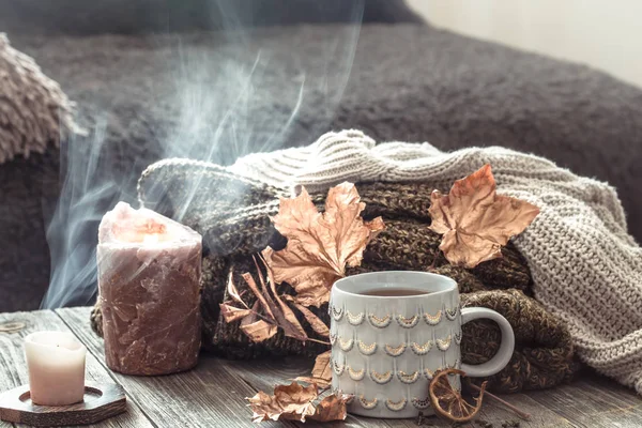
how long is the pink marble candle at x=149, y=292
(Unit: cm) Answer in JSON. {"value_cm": 12.4}
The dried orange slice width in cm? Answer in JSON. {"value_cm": 3.8}
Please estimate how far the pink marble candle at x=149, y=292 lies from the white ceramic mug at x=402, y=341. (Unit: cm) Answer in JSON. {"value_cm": 20.4}
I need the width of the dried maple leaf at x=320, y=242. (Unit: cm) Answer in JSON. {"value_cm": 8.7}
